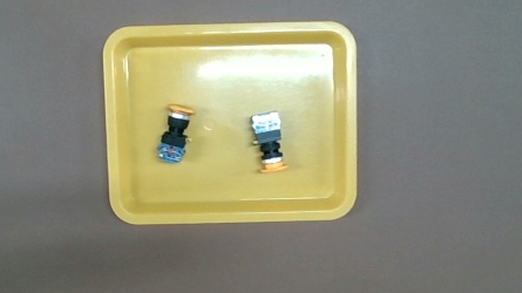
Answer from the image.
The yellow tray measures 13 in across.
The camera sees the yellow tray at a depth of 25 in.
